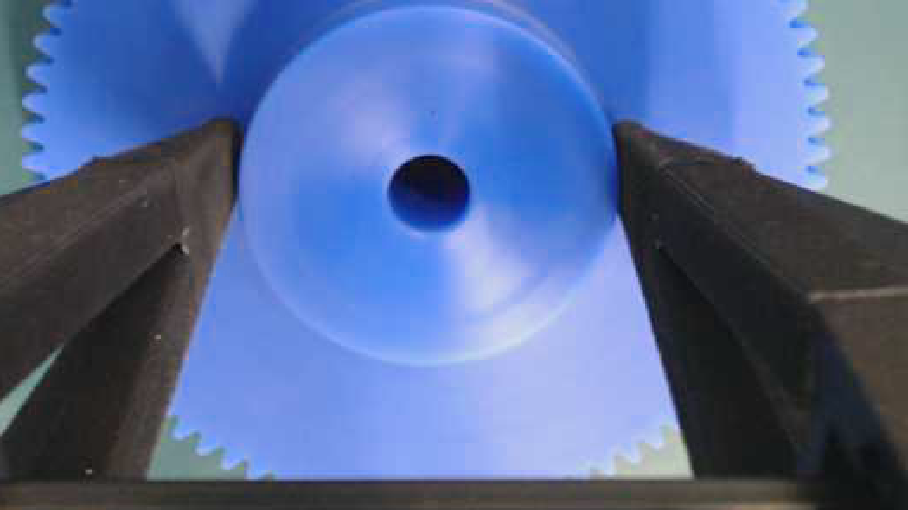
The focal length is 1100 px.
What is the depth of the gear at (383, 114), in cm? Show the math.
Actual size ≈ 11.9 cm
Endpoints: (40, 117), (820, 112)
Apparent size = sqrt((820 - 40)^2 + (117 - 112)^2) = 780 px
Depth = focal length * actual size / apparent size = 1100 * 11.9 / 780 = 16.8 cm
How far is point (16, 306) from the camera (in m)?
0.097
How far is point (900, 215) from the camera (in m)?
0.193
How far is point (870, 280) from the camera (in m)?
0.096
